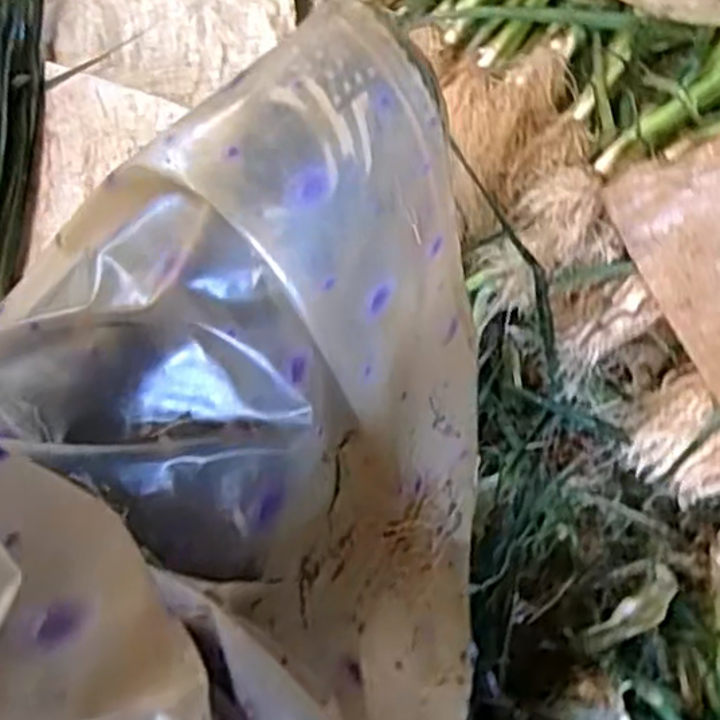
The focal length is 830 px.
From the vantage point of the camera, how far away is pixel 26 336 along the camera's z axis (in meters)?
0.43

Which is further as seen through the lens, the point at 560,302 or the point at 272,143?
the point at 560,302

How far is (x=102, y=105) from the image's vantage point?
2.859ft

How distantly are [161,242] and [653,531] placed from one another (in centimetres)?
53.2

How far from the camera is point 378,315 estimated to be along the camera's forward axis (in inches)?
18.02

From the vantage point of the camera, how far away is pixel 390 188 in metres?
0.43

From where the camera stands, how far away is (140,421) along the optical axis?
435mm

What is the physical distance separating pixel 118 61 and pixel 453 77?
0.41 meters

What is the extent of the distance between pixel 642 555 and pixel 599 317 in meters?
0.22

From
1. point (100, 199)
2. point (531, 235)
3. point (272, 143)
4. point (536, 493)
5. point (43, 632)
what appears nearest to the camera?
point (43, 632)

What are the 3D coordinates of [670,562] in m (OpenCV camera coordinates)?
(0.266, 0.166, 0.752)

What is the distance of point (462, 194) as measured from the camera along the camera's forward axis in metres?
0.76

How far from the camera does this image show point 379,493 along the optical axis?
0.57 m

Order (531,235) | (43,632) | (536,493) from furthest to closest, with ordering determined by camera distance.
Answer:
(536,493), (531,235), (43,632)

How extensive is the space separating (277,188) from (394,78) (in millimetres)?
80

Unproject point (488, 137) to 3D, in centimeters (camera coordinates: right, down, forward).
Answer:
(11.2, -19.5, 70.1)

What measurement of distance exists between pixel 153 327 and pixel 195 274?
3.4 cm

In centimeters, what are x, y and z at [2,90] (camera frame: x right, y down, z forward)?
(-38.1, -28.8, 85.3)

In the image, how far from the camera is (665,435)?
0.67 metres

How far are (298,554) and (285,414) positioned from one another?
14.1 cm

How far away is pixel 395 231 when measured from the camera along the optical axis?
442 mm

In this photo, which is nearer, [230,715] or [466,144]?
[230,715]

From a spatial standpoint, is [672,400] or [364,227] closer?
[364,227]
